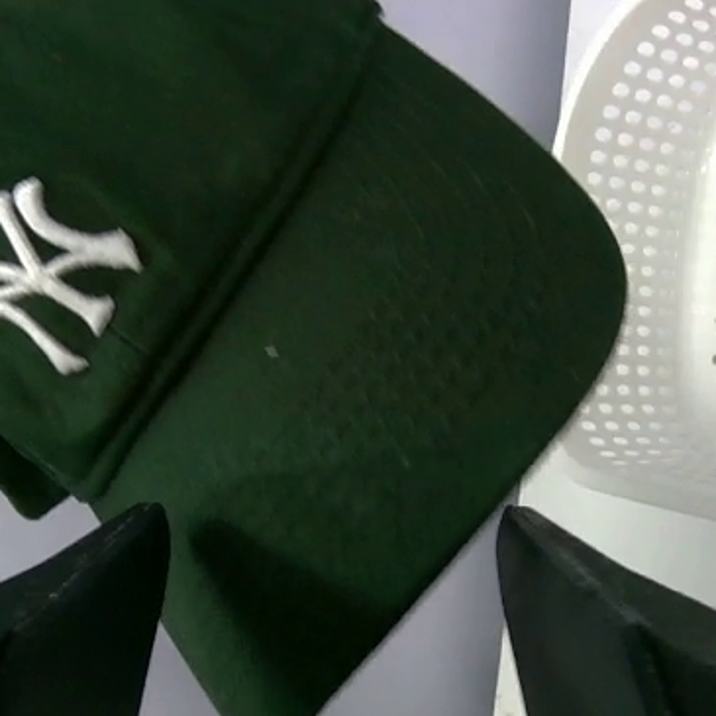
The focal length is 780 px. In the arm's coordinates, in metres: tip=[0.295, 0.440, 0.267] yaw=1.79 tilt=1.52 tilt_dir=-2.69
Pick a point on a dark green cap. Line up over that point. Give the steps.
Dark green cap: pixel (191, 246)
Spot straight below the gripper: (318, 512)
Error right in the picture ≈ 0.015 m, after correcting for the viewing angle (in raw pixels, the point is left of the landing spot)
Error up in the picture ≈ 0.047 m
Picture right, in the arm's axes = (cos(yaw), sin(yaw)) = (cos(1.79), sin(1.79)) = (-0.217, 0.976)
Picture up, in the arm's axes = (-sin(yaw), cos(yaw)) = (-0.976, -0.217)
Move = error right × picture right + error up × picture up = 0.015 × (-0.217, 0.976) + 0.047 × (-0.976, -0.217) = (-0.049, 0.004) m
New position = tip + move = (0.295, 0.440) + (-0.049, 0.004) = (0.246, 0.444) m
Distance to move = √((-0.049)² + 0.004²) = 0.049 m
Lined up to begin with (within 0.02 m)? 0.049 ≥ 0.02, so no
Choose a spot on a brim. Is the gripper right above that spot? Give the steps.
Brim: pixel (422, 324)
Spot straight below the gripper: (318, 512)
Error right in the picture ≈ 0.027 m
Error up in the picture ≈ 0.027 m
Picture right, in the arm's axes = (cos(yaw), sin(yaw)) = (cos(1.79), sin(1.79)) = (-0.217, 0.976)
Picture up, in the arm's axes = (-sin(yaw), cos(yaw)) = (-0.976, -0.217)
Move = error right × picture right + error up × picture up = 0.027 × (-0.217, 0.976) + 0.027 × (-0.976, -0.217) = (-0.032, 0.020) m
New position = tip + move = (0.295, 0.440) + (-0.032, 0.020) = (0.263, 0.460) m
Distance to move = √((-0.032)² + 0.020²) = 0.038 m
Lined up (within 0.02 m)? 0.038 ≥ 0.02, so no
